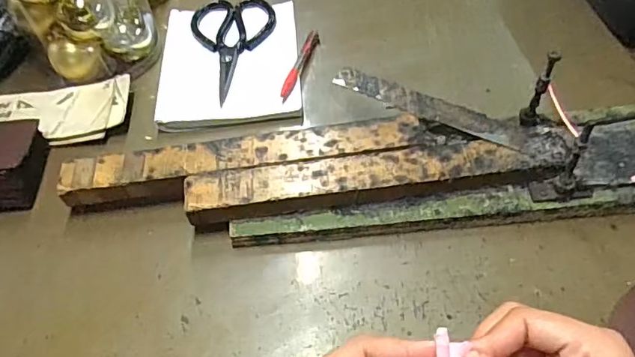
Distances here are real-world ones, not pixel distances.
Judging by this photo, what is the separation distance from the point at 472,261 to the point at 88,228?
1.122 feet

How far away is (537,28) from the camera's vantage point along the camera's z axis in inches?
23.45

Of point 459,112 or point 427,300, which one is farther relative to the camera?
point 459,112

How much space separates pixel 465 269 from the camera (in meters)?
0.412

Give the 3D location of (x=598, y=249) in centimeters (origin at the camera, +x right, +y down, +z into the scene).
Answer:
(23.0, 5.8, 41.3)

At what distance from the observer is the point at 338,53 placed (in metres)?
0.589

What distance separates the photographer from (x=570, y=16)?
0.594 metres

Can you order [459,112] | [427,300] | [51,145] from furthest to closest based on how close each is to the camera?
1. [51,145]
2. [459,112]
3. [427,300]

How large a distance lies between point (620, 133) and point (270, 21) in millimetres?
400

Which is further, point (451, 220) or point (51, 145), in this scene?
point (51, 145)

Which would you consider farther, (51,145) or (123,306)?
(51,145)

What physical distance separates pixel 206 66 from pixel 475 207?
331 millimetres

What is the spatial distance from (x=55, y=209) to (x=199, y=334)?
198mm

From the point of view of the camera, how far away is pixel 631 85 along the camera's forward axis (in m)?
0.533

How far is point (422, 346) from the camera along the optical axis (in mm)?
248

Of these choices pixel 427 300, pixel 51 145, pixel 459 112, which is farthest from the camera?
pixel 51 145

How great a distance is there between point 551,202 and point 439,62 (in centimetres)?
21.8

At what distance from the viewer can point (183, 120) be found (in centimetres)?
52.1

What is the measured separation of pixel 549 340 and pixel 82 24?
51.4 centimetres

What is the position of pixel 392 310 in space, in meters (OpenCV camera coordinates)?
(0.059, 0.103, 0.394)

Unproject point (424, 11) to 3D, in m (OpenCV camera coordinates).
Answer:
(0.134, -0.210, 0.635)

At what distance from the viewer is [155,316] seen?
0.407 metres

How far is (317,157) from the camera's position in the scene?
0.439m
